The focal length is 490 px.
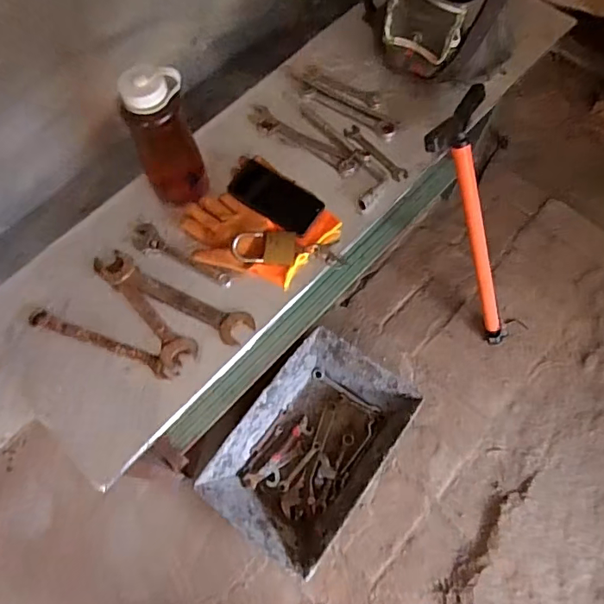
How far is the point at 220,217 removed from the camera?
2.781 ft

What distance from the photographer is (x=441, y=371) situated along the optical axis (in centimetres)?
128.6

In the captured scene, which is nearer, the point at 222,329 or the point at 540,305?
the point at 222,329

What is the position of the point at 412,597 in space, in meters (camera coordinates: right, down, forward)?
(0.235, 0.630, 1.049)

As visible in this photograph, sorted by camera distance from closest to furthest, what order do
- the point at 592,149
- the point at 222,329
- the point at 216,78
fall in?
the point at 222,329 < the point at 216,78 < the point at 592,149

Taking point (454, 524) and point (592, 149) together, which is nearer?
point (454, 524)

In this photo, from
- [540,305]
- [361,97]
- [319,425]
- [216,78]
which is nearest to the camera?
[361,97]

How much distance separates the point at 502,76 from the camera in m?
1.00

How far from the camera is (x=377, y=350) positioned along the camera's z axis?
1.29 m

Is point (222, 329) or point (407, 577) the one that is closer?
point (222, 329)

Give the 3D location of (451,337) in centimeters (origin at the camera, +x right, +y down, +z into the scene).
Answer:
(40.5, 9.7, 133.0)

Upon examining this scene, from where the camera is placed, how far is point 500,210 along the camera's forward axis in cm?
145.2

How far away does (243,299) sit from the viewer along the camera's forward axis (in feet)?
2.67

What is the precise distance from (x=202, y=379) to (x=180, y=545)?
0.59m

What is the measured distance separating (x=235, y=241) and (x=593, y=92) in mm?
1619

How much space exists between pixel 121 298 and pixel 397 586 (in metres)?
0.84

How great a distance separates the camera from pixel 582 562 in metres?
1.06

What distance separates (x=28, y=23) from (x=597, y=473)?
1426 mm

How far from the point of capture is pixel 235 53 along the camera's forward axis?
1.09m

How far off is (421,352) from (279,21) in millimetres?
878

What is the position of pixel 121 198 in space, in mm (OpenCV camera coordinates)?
(-321, -185, 875)

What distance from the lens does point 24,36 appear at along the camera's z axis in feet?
2.52

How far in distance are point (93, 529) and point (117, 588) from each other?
0.14m
